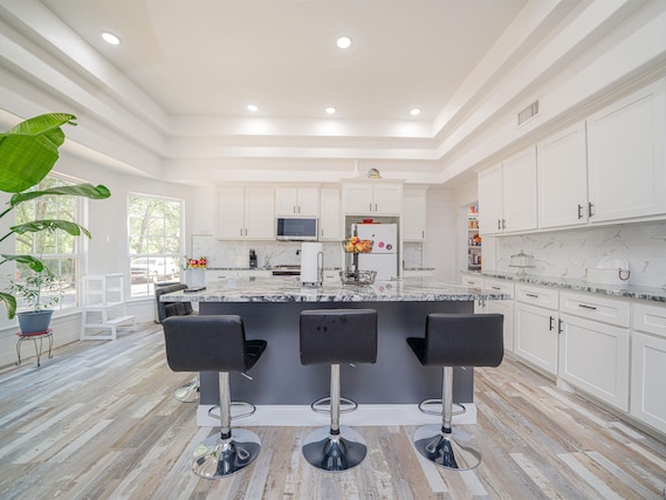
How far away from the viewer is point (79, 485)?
4.99 feet

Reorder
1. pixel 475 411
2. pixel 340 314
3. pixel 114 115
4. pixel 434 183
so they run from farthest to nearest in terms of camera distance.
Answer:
pixel 434 183, pixel 114 115, pixel 475 411, pixel 340 314

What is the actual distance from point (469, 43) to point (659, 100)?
5.33 ft

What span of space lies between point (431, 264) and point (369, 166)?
213cm

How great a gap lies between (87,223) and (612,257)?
20.1 ft

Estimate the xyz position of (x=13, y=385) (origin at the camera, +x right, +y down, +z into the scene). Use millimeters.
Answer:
(-2802, 1195, 2613)

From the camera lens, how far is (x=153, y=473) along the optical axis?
62.8 inches

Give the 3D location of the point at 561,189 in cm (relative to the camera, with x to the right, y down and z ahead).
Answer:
(217, -58, 263)

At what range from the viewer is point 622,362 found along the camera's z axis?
1.89 metres

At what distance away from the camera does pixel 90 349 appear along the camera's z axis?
3.58 meters

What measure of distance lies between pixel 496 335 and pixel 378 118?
12.5 ft

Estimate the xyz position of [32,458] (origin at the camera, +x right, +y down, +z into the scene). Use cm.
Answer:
(-175, 121, 173)

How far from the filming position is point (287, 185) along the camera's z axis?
5.04m

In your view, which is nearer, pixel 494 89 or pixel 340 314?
pixel 340 314

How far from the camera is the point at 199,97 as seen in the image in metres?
3.89

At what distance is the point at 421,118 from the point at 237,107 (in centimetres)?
274

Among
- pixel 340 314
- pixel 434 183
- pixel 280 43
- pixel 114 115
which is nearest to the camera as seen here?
pixel 340 314

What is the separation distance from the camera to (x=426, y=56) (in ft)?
9.72

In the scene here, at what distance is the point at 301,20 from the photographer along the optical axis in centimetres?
255

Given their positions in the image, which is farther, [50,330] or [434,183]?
[434,183]

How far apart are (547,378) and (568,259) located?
49.0 inches

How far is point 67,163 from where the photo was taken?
369cm

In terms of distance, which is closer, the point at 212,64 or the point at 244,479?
the point at 244,479
